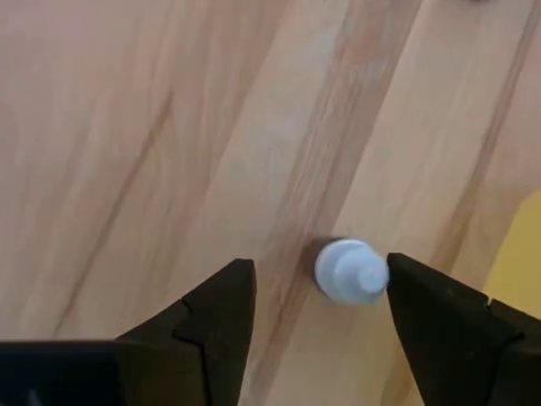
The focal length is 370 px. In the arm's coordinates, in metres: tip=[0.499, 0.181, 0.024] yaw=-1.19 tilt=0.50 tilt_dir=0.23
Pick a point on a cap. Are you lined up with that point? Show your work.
Cap: at (351, 272)
Going straight down, the gripper lands at: (322, 266)
Gap right in the picture ≈ 0.003 m
Gap up in the picture ≈ -0.001 m
Picture right, in the arm's axes = (cos(yaw), sin(yaw)) = (cos(-1.19), sin(-1.19)) = (0.372, -0.928)
Picture up, in the arm's axes = (-sin(yaw), cos(yaw)) = (0.928, 0.372)
Move = gap right * picture right + gap up * picture up = 0.003 * (0.372, -0.928) + (-0.001) * (0.928, 0.372) = (0.000, -0.003) m
New position = tip + move = (0.499, 0.181) + (0.000, -0.003) = (0.499, 0.178) m
Length of the move = sqrt(0.000^2 + (-0.003)^2) = 0.003 m
Lined up (within 0.02 m)? 0.003 < 0.02, so yes
